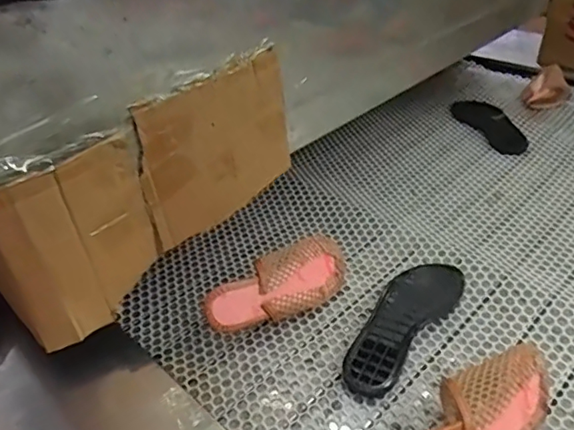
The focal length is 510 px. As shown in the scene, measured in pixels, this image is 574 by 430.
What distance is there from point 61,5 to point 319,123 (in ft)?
1.475

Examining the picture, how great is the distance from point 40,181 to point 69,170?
3.1 cm

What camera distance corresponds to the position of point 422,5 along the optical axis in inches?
36.41

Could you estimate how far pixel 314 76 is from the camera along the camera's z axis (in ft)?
2.492

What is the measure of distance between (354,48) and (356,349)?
0.485m

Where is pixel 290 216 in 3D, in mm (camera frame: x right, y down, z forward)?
(5, 3, 893)

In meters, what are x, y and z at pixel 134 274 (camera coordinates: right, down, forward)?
(-0.186, 0.073, 0.620)

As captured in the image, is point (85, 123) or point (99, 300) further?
point (99, 300)

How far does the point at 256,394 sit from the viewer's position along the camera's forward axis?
610 mm

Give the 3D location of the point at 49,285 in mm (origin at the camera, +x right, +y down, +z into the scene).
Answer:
(-262, 78, 561)

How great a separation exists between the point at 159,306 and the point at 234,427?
0.769ft

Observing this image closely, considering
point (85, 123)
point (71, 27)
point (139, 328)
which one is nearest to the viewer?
point (71, 27)

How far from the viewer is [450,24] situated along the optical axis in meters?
1.009

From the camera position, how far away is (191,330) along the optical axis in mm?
701

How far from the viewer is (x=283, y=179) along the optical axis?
954mm

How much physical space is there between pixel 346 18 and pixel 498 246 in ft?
1.405

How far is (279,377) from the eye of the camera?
62.6 cm

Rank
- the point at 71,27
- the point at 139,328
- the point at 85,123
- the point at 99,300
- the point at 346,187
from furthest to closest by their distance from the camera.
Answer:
1. the point at 346,187
2. the point at 139,328
3. the point at 99,300
4. the point at 85,123
5. the point at 71,27

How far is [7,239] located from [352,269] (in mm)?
471

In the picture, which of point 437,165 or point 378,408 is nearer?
point 378,408

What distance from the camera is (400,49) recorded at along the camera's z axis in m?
0.920

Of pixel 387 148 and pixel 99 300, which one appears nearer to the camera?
pixel 99 300

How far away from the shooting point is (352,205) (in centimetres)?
89.8
